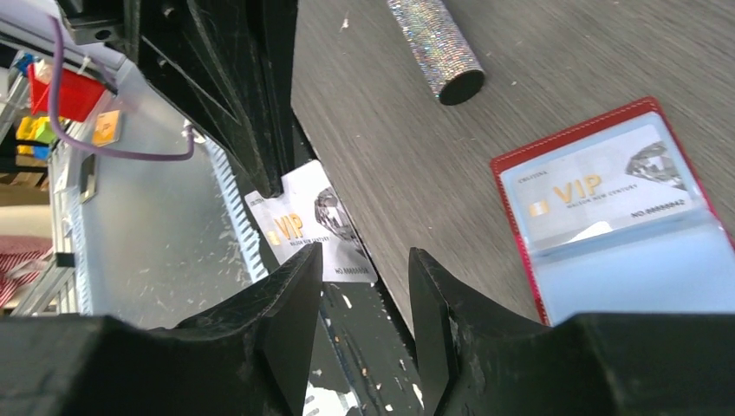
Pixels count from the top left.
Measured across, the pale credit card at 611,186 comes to 5.5 centimetres.
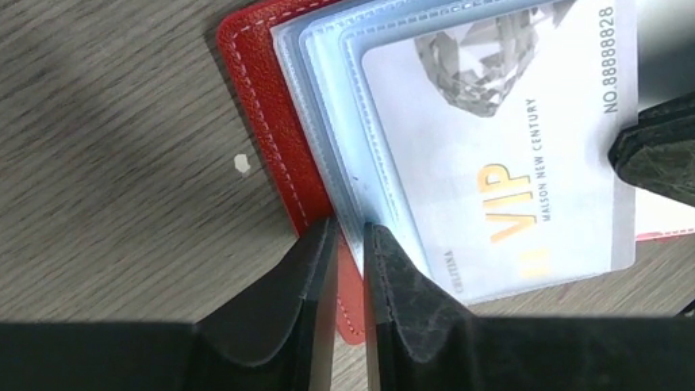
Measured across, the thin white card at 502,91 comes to 5.2 centimetres.
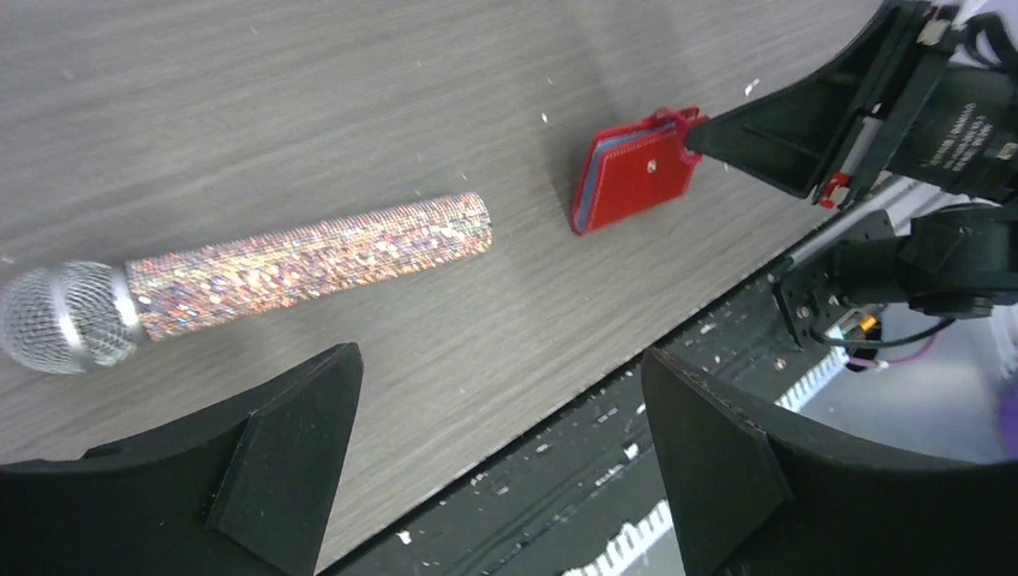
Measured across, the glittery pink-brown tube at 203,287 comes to 3.7 centimetres.
